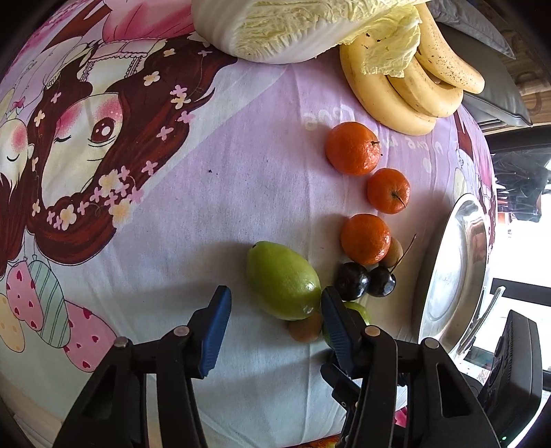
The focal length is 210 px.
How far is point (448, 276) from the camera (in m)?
0.197
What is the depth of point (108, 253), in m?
0.096
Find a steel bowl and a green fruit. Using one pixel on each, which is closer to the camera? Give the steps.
Steel bowl: pixel (450, 280), depth ~ 20.0 cm
Green fruit: pixel (284, 282), depth ~ 10.7 cm
Depths: 10.7 < 20.0
Answer: green fruit
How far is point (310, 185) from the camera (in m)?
0.136
